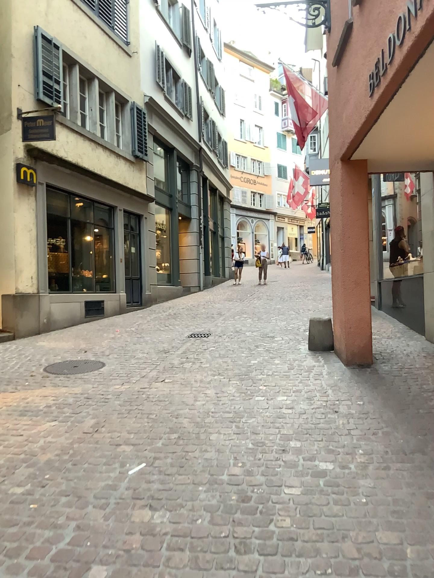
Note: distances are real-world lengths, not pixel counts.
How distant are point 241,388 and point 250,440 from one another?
50.8 inches

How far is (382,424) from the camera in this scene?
3.44 metres

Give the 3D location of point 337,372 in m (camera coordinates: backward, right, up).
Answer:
(-4.89, 1.23, -0.91)

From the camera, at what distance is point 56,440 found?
3.52 m

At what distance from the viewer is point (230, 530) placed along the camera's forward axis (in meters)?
2.25

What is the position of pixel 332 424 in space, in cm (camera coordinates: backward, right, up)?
(-350, 85, -103)

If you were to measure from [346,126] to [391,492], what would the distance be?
330cm

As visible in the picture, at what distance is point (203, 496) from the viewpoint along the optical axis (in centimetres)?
257

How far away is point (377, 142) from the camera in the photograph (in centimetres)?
451

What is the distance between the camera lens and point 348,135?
450 centimetres

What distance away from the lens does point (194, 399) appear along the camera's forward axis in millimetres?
4309

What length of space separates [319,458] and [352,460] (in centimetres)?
20

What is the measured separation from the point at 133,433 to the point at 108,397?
106 centimetres

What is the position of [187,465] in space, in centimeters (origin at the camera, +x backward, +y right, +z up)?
(-297, -18, -112)

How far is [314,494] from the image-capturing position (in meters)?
2.53

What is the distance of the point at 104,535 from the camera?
2.27 m

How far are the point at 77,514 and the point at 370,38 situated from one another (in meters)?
3.71
